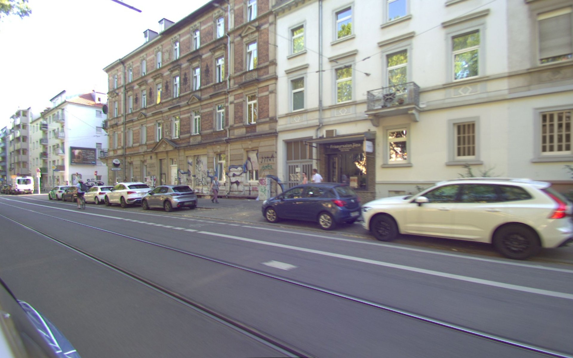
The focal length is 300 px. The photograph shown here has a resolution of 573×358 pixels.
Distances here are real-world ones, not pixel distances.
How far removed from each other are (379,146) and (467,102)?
412 cm

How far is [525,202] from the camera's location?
243 inches

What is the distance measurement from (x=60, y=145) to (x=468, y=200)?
61.0 m

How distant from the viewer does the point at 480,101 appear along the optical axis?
40.1ft

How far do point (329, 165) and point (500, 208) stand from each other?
11.2 metres

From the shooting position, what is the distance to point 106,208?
2115 centimetres

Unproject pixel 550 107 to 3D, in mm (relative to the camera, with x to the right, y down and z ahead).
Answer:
(9872, -2518, 10945)

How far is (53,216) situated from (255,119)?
12.9 metres

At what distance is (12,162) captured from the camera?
70925 millimetres

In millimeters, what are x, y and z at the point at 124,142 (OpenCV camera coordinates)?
(-18086, -3945, 34090)

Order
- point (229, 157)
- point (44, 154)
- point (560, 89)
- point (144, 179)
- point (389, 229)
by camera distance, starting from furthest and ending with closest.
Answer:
point (44, 154) > point (144, 179) > point (229, 157) > point (560, 89) > point (389, 229)

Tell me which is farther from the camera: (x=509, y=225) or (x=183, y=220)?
(x=183, y=220)

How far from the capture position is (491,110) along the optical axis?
12.1 m

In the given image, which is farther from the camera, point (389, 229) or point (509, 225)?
point (389, 229)

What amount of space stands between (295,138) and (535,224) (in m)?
13.3

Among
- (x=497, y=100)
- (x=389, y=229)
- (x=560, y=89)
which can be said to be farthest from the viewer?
(x=497, y=100)

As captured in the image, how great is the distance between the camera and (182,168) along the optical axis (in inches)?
1044

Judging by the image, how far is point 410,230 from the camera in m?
7.62

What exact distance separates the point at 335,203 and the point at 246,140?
12.6m

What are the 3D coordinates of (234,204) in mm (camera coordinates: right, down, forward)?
(-2914, 1581, 18110)

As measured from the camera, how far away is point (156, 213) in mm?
16498

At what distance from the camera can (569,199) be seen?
19.2 ft
